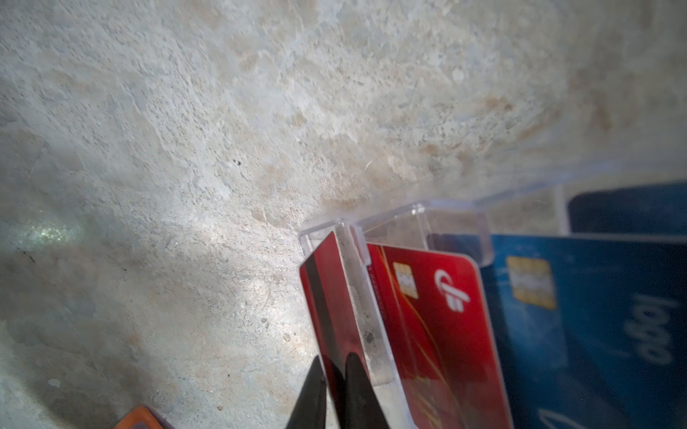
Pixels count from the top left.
<question>what's the gap in depth from the spot at pixel <239, 48> to the spot at pixel <69, 268>
Answer in inches. Reply in plain English.</question>
<answer>1.3 inches behind.</answer>
<question>Estimate how far from the lens the spot at pixel <280, 73> is. Answer in inches. Reply in plain English.</question>
<answer>It's roughly 4.6 inches from the lens.</answer>
<question>How far off is the spot at pixel <204, 380> from whoever took this picture? Answer in inches. Reply in plain English.</question>
<answer>Roughly 6.1 inches.</answer>
<question>i need the depth for the spot at pixel <530, 111>
Answer in inches. Reply in plain English.</question>
<answer>4.3 inches, roughly.</answer>
<question>how far away is the spot at pixel <112, 120> from the spot at pixel <204, 380>
Answer in inches. Reply in plain English.</question>
<answer>5.9 inches</answer>
